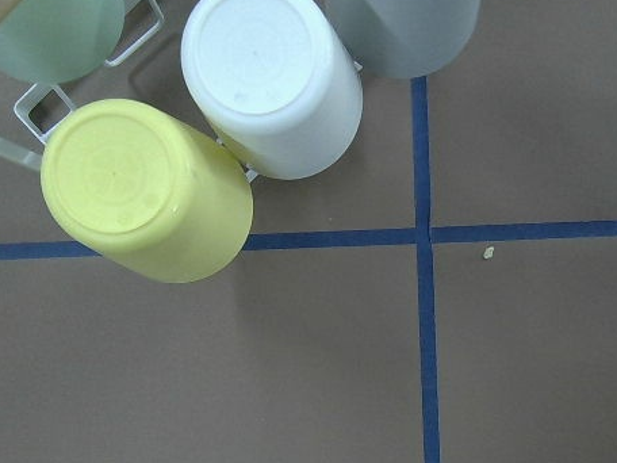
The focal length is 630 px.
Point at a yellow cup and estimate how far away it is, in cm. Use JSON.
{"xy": [140, 187], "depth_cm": 23.1}
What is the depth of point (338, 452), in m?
0.388
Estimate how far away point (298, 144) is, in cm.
26.0
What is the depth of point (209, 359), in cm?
38.9
